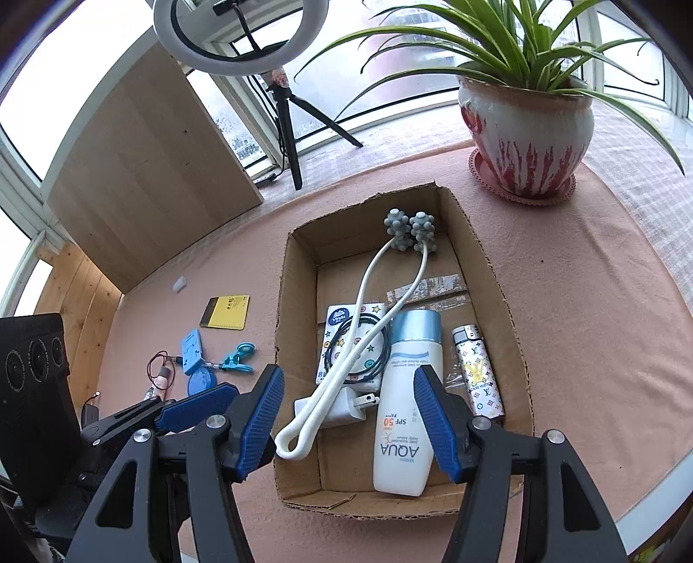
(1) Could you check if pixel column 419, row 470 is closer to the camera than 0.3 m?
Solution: yes
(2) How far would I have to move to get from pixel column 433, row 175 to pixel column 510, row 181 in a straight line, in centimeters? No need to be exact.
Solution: ~11 cm
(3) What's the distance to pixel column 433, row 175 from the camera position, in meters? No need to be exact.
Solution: Roughly 0.32 m.
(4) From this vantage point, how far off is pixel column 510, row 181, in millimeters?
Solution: It's 237 mm away.
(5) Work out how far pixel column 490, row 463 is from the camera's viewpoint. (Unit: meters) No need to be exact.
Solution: About 0.05 m from the camera.
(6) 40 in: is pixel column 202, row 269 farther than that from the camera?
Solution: no
